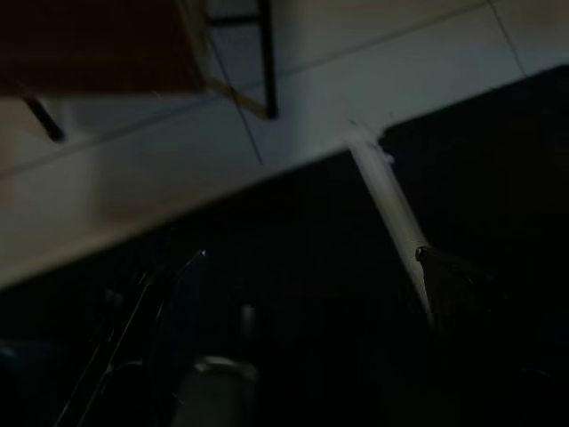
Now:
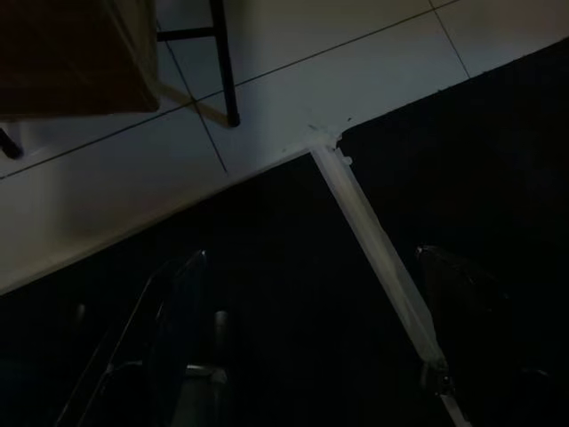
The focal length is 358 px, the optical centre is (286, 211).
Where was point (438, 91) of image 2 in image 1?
[490, 89]
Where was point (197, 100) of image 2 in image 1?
[236, 91]
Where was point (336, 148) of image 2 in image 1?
[378, 145]
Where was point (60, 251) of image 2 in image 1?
[95, 235]
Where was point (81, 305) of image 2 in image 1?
[108, 290]
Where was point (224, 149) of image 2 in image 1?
[261, 142]
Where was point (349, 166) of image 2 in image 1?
[390, 165]
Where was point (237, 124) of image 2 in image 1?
[276, 116]
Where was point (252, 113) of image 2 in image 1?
[292, 106]
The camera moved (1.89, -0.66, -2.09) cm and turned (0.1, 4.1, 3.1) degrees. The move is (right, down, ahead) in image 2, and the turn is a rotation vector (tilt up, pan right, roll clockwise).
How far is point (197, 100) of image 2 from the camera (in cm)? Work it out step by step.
In image 1: (236, 91)
Lens distortion: small
Without the rotation = (236, 91) rotated by (-0.1, -4.1, -3.1) degrees = (203, 94)
Parallax in x = 203 − 197 = 6 px, too small to triangulate
Depth by eye ≈ 75.6 cm
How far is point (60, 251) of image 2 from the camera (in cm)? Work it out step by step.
In image 1: (95, 235)
Lens distortion: small
Without the rotation = (95, 235) rotated by (-0.1, -4.1, -3.1) degrees = (62, 248)
Parallax in y = 248 − 251 = -3 px, too small to triangulate
Depth by eye ≈ 68.8 cm
